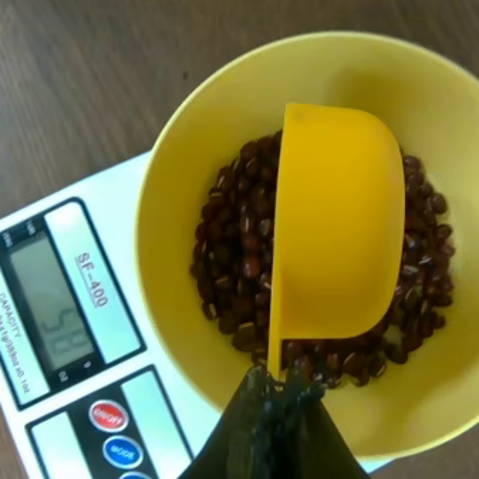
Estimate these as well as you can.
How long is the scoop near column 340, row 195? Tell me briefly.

I make the scoop near column 340, row 195 about 58 mm.

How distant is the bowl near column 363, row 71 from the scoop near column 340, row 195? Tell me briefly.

It's about 60 mm.

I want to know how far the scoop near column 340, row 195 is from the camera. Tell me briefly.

The depth is 107 mm.

